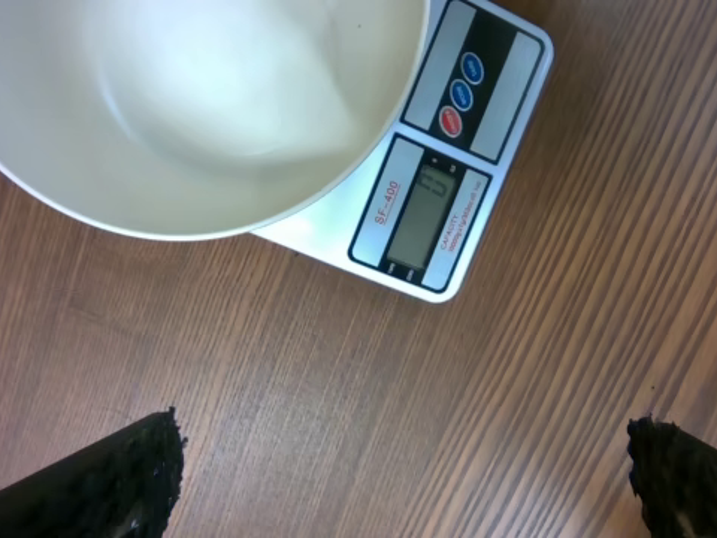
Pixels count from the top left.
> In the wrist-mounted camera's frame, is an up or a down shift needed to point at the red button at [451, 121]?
Up.
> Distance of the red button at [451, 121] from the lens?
9.7 in.
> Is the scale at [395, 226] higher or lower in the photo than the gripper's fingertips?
Higher.
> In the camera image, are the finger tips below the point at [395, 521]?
No.
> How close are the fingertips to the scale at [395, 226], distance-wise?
6.5 in.
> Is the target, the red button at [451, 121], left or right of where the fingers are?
Right.
